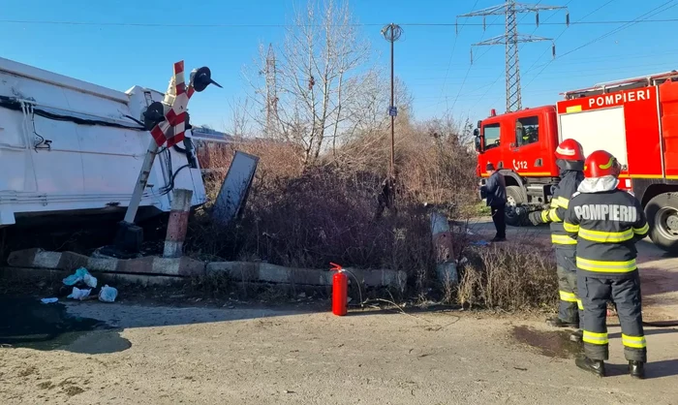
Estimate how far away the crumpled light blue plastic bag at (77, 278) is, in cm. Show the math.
Edges: (62, 280), (97, 283)
Physical span ≈ 41.0 cm
Apparent span = √((97 − 62)² + (283 − 280)²) = 35 px
Focal length ≈ 470 px
Distance = focal length × physical span ÷ apparent span = 470 × 41.0 ÷ 35 = 550.6 cm
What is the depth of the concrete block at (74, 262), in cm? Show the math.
Edges: (59, 260), (87, 264)
Physical span ≈ 34.9 cm
Apparent span = √((87 − 59)² + (264 − 260)²) = 28 px
Distance = focal length × physical span ÷ apparent span = 470 × 34.9 ÷ 28 = 585.8 cm
